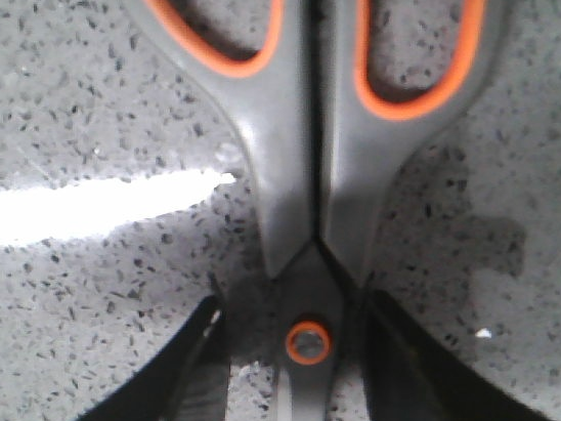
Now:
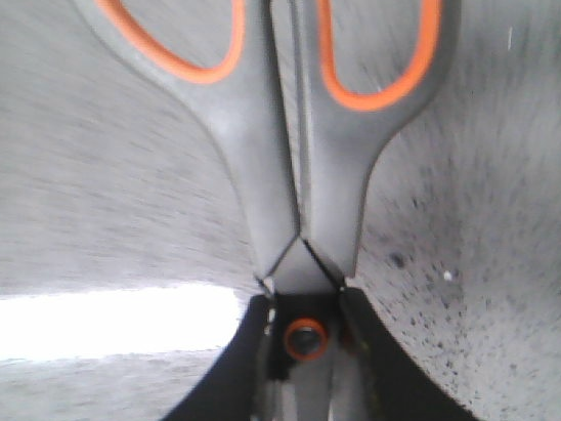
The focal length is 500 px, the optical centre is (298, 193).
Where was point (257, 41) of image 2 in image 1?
moved
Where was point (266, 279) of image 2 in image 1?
moved
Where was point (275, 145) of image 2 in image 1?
moved
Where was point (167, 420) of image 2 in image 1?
on the gripper
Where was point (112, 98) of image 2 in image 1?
out of view
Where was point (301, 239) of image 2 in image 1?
moved
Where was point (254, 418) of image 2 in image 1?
on the gripper
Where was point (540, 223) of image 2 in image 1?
out of view
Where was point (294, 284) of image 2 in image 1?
moved
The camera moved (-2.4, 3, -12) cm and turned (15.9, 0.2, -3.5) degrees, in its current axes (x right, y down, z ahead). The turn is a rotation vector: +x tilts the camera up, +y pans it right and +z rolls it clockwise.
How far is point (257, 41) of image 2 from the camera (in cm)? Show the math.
In image 1: it moved, so can't triangulate
Depth ≈ 10.2 cm
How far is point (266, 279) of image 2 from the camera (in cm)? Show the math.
In image 1: it moved, so can't triangulate
Depth ≈ 11.8 cm
